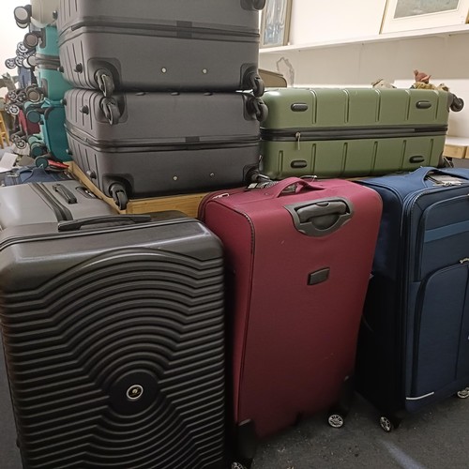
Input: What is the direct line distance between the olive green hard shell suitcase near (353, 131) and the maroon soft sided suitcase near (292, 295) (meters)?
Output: 0.594 m or so.
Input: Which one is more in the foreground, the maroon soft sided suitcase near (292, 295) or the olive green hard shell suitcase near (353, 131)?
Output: That's the maroon soft sided suitcase.
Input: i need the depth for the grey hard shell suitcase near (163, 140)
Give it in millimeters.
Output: About 1704 mm from the camera.
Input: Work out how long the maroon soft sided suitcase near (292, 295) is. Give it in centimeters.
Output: Somewhere around 76.6 cm.
